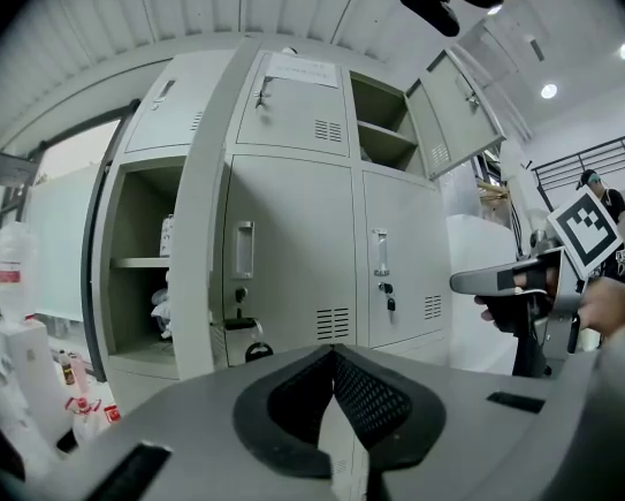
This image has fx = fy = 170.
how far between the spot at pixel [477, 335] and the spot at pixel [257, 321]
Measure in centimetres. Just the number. 63
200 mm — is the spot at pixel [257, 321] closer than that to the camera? no
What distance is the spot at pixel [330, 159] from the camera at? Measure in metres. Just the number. 0.38
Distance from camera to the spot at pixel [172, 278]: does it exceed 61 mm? yes
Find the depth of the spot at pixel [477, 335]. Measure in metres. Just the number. 0.37
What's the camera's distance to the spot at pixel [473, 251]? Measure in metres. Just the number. 0.39
